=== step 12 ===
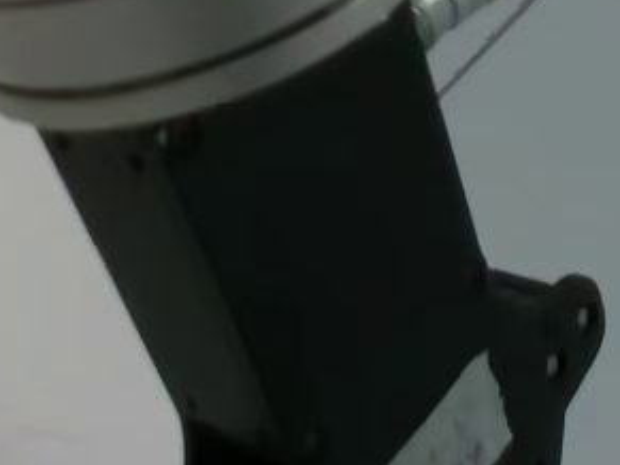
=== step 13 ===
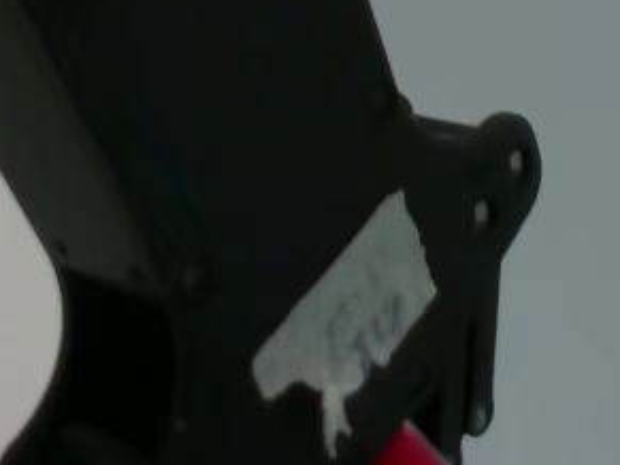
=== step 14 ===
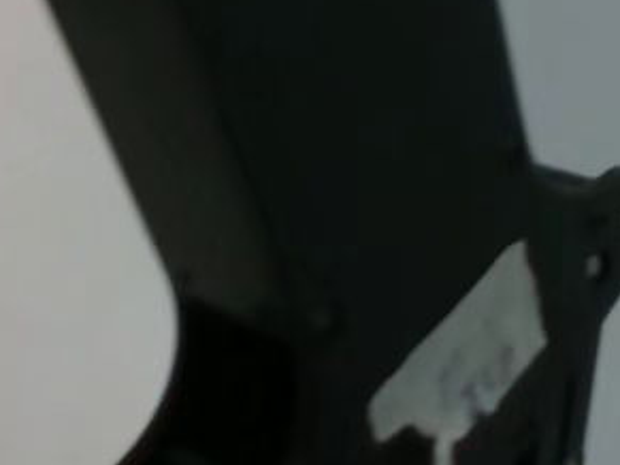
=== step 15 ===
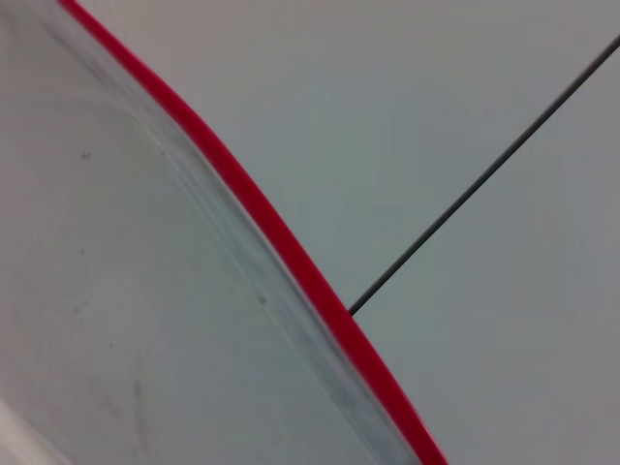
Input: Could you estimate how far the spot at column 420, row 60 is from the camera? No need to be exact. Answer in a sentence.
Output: Along the camera's viewing axis, the spot at column 420, row 60 is 0.29 m out.
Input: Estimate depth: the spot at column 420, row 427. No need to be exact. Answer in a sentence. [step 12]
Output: From where the picture was taken, the spot at column 420, row 427 is about 0.12 m away.
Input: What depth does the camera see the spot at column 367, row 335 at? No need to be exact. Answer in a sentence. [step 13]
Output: The camera is separated from the spot at column 367, row 335 by 0.11 m.
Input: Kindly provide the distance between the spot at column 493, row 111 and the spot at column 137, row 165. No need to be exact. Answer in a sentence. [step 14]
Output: Measured in 3D, the distance from the spot at column 493, row 111 to the spot at column 137, row 165 is 0.03 m.
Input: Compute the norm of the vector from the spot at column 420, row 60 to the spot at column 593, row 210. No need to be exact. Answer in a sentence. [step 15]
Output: A string stretched from the spot at column 420, row 60 to the spot at column 593, row 210 would measure 0.11 m.
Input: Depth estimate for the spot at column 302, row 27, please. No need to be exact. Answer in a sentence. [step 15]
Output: The camera is separated from the spot at column 302, row 27 by 0.31 m.
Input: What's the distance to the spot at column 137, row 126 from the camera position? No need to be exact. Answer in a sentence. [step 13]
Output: Judging by eye, the spot at column 137, row 126 is 0.09 m from the camera.
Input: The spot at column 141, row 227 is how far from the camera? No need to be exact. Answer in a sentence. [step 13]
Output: The camera sees the spot at column 141, row 227 at a depth of 0.09 m.
